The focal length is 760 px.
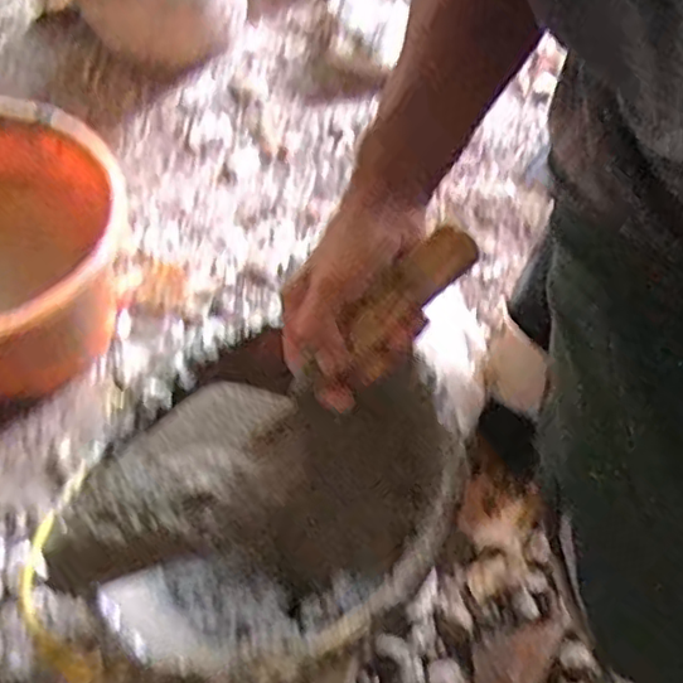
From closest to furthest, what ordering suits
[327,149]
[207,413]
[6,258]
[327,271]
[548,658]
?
[327,271]
[207,413]
[548,658]
[6,258]
[327,149]

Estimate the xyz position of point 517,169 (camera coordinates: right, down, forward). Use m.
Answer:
(0.210, -0.205, 0.896)

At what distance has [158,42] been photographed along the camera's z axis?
90.5 centimetres

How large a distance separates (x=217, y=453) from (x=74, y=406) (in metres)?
0.398

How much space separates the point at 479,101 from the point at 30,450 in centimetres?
55.6

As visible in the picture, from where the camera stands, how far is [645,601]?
51.2 cm

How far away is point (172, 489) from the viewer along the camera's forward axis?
1.423ft

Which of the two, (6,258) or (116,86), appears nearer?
(6,258)

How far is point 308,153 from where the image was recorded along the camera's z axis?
909 millimetres

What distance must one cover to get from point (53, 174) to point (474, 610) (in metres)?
0.585

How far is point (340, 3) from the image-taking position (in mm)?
946

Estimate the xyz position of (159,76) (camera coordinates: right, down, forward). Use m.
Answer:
(-0.228, -0.334, 0.966)

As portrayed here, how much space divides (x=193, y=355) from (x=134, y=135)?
0.464 metres

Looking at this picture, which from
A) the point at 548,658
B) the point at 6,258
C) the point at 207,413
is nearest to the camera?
the point at 207,413

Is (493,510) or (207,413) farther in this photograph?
(493,510)

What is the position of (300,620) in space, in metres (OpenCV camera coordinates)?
(-0.030, 0.210, 0.571)

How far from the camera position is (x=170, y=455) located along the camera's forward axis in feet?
1.467

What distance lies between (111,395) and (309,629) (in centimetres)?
36.2

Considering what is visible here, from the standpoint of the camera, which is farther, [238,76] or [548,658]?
[238,76]

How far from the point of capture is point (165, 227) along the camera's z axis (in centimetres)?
88.3

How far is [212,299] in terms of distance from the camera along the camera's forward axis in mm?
842

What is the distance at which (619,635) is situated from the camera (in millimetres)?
519

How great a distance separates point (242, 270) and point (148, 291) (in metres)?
0.106
